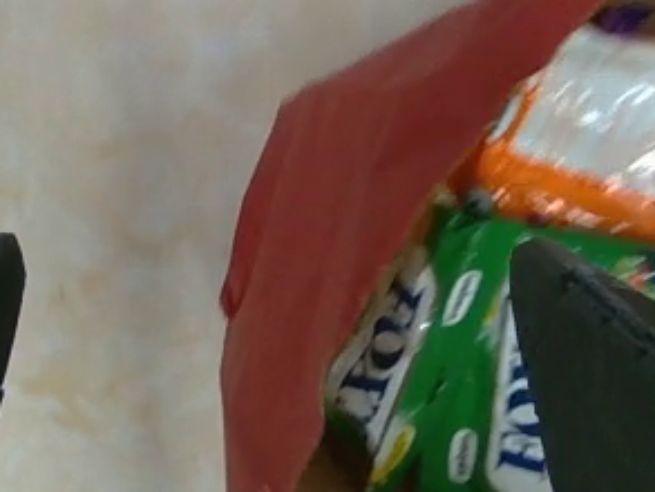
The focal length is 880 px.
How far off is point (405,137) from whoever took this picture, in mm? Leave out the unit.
249

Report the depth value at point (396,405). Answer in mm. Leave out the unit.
347

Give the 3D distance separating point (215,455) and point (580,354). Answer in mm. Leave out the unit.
373

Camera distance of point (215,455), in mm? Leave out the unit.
471

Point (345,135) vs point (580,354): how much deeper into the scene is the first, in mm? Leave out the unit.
178

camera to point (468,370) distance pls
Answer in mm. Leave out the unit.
345

